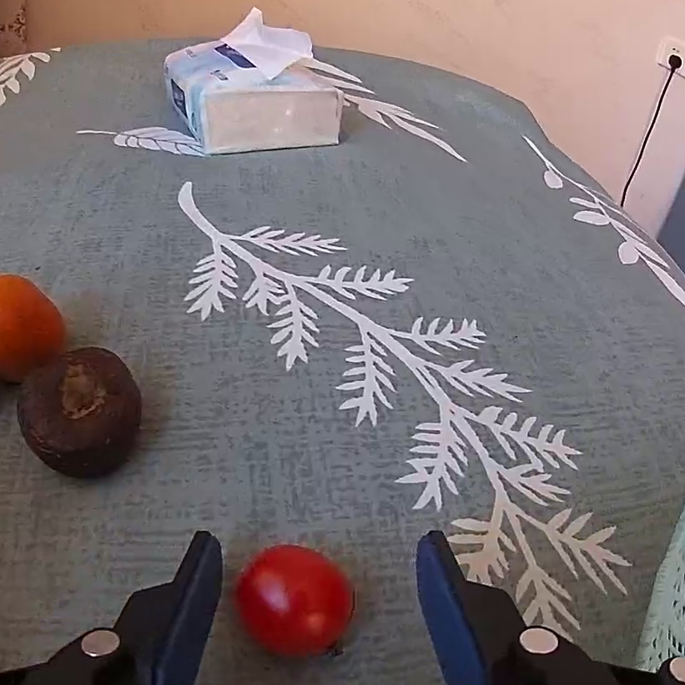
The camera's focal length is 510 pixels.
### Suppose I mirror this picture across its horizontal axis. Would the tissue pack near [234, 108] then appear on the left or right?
Left

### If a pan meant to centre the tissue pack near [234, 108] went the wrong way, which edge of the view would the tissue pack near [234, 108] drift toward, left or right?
Left

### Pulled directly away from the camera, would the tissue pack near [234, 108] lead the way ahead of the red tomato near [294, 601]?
Yes

